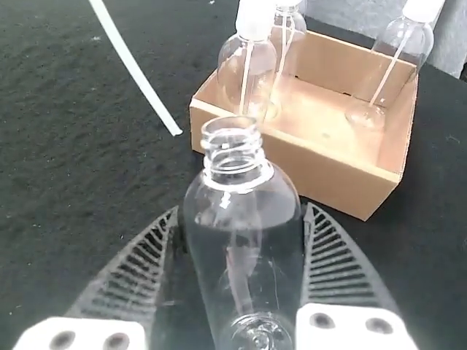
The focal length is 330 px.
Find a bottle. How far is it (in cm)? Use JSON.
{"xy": [244, 222], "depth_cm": 10.8}
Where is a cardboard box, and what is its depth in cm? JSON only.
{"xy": [325, 154], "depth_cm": 22.9}
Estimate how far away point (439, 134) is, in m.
0.311
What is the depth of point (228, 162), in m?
0.106
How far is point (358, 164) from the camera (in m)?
0.225
